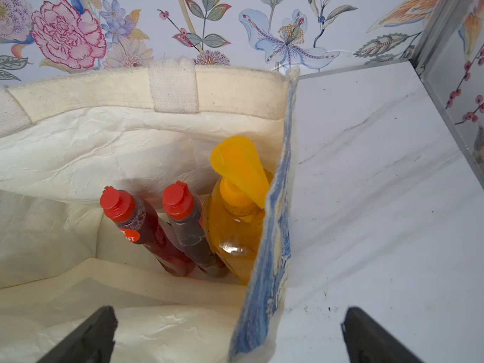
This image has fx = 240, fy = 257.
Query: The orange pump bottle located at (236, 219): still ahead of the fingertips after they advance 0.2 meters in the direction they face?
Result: No
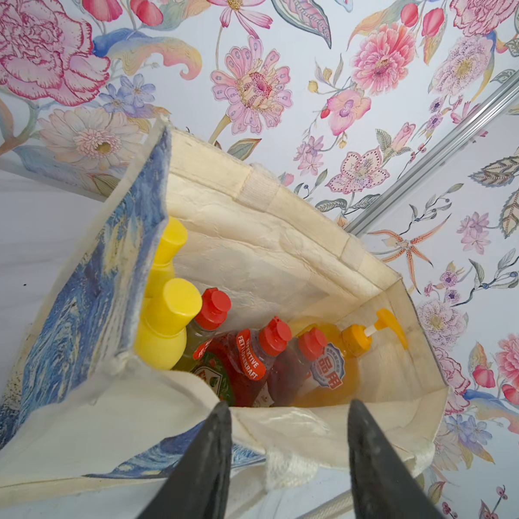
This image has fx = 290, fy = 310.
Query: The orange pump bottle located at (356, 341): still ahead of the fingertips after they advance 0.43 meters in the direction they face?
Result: No
